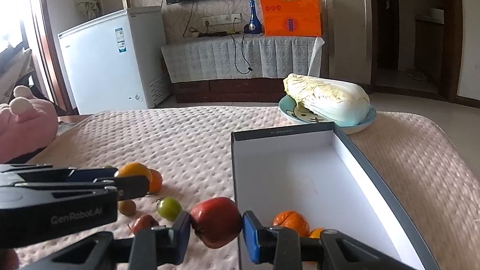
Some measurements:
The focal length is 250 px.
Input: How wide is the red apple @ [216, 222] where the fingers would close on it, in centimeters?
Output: Something like 3 centimeters.
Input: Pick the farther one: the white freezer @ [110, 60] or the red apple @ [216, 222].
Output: The white freezer.
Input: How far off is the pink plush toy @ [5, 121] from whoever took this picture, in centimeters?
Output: It's 46 centimeters away.
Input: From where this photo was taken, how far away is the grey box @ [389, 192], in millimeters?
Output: The grey box @ [389, 192] sits about 226 millimeters away.
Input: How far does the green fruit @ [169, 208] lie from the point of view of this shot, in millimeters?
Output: Around 295 millimeters.
